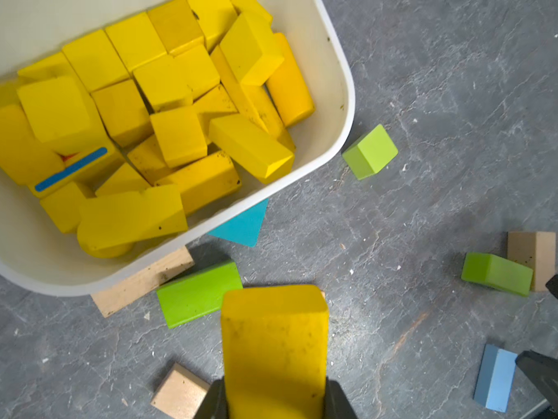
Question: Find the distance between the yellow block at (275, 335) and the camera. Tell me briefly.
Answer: About 75 mm from the camera.

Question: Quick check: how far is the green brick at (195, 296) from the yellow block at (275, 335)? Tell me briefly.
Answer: I'd say 142 mm.

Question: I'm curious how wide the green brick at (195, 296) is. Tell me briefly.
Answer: My estimate is 30 mm.

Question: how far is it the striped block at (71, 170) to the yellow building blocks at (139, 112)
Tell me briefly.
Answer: Just about 58 mm.

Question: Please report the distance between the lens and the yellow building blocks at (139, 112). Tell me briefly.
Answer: It's roughly 193 mm from the lens.

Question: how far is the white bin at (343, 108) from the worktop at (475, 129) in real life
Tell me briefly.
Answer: 198 mm

